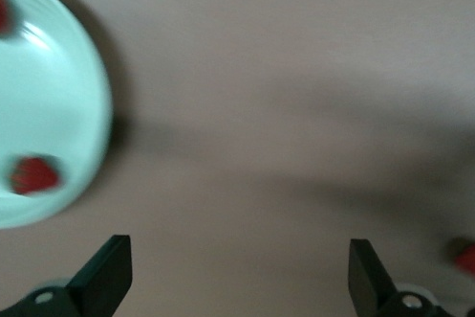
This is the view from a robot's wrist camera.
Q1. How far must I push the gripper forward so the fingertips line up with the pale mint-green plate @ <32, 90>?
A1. 128 mm more.

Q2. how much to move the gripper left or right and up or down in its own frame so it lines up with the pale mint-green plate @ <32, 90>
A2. Go 170 mm to the left and 73 mm up.

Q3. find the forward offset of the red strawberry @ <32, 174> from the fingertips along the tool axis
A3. 115 mm along the approach axis.

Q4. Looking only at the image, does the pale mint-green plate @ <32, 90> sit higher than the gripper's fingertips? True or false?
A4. True.

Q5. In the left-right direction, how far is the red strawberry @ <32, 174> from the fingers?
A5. Something like 165 mm to the left.

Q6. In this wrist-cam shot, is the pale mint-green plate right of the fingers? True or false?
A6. false

